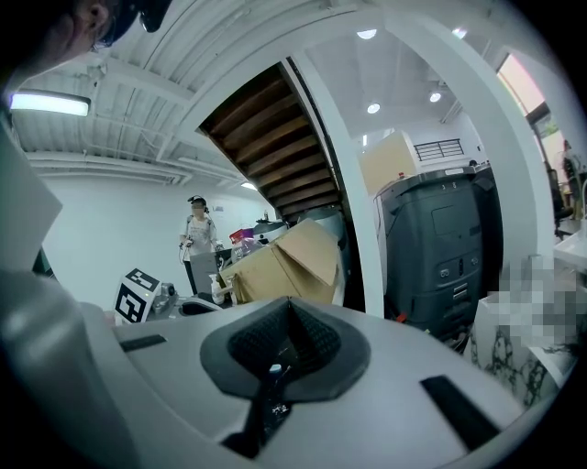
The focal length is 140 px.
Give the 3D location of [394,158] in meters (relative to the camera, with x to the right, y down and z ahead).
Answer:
(1.293, -0.908, 1.406)

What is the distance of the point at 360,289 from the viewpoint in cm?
139.5

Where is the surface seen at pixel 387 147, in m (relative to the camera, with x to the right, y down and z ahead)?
(1.242, -1.095, 1.444)

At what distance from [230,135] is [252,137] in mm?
312

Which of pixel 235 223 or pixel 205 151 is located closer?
pixel 205 151

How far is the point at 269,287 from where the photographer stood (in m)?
0.590

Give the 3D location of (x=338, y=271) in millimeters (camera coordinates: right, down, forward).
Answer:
(354, 314, 1007)

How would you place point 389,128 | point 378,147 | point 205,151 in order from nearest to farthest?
point 378,147
point 205,151
point 389,128

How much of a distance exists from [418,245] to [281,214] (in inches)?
99.57

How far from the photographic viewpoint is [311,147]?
163.8cm

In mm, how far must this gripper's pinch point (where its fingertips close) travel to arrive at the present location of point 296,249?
428

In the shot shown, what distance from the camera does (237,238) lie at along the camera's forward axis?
945mm

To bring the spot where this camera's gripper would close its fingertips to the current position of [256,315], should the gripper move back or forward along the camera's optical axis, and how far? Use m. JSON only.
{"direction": "back", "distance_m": 0.030}

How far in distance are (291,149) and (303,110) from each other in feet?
1.784

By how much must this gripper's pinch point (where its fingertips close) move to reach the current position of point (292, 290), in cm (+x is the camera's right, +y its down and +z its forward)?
(0.5, 19.2, 43.0)

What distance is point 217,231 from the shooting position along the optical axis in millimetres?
2975

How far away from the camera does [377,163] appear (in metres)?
1.608

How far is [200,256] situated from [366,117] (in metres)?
5.860

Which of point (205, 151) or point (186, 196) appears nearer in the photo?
point (205, 151)

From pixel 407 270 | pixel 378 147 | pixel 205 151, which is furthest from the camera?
pixel 205 151

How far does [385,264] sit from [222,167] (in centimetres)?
301.8

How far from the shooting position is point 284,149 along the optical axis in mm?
1751

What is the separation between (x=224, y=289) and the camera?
62.5 cm

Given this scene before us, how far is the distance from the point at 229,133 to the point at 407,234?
7.280ft

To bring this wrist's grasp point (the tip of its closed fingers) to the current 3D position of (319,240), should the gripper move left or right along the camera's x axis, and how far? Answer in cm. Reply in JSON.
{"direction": "right", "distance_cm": 15.3}

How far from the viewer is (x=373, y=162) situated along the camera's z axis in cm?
164.4

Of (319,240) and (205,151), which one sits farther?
(205,151)
